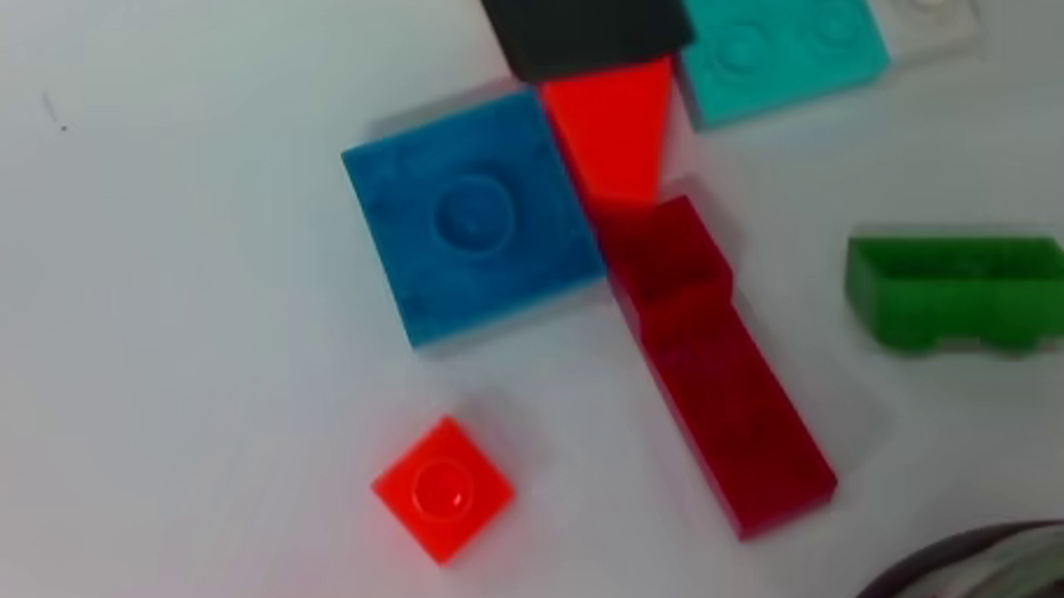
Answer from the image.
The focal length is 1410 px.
Query: After rotating the image a quarter turn to the right, would the blue block seen at (470, 206) sit below or above the green block seen at (1009, 293)?
Result: above
Query: If something is placed just left of the blue block seen at (470, 206) in the picture, is it on the side of the blue block seen at (470, 206) that faces the green block seen at (1009, 293)?
Result: no
